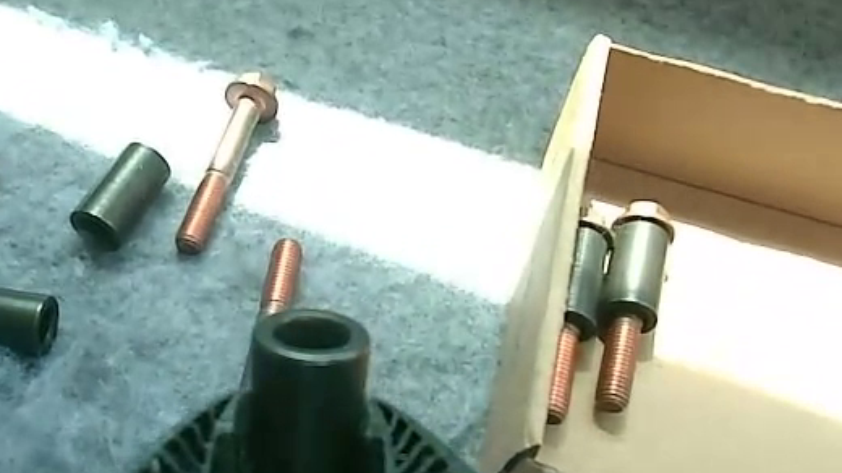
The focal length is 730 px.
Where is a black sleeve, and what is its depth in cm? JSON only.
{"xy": [306, 413], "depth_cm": 11.1}
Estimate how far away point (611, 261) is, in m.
0.23
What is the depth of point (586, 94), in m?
0.22
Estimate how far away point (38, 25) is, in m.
0.29
